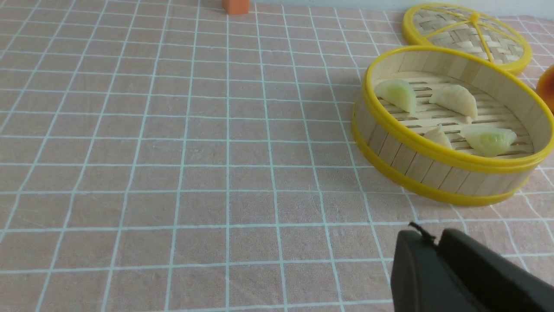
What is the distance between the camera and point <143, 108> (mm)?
approx. 475mm
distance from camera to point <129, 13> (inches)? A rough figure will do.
approx. 25in
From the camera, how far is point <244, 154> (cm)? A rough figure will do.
approx. 44cm
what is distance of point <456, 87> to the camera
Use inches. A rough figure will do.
approx. 19in
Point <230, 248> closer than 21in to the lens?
yes
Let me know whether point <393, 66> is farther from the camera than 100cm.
no
